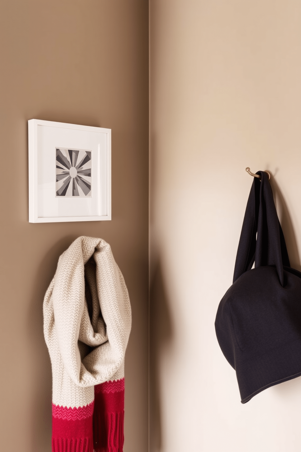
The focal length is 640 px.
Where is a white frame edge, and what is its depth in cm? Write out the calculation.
Location: (34, 172)
Edges: (52, 121), (67, 220)
Size in pixels = √((67 − 52)² + (220 − 121)²) = 100 px
True size ≈ 24.1 cm
Distance = focal length × true size / size in pixels = 640 × 24.1 / 100 = 154.2 cm
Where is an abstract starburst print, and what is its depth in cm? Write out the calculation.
Location: (73, 172)
Edges: (72, 149), (75, 196)
Size in pixels = √((75 − 72)² + (196 − 149)²) = 47 px
True size ≈ 11.7 cm
Distance = focal length × true size / size in pixels = 640 × 11.7 / 47 = 159.3 cm
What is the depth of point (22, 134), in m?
1.52
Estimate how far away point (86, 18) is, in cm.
162.7
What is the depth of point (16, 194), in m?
1.52
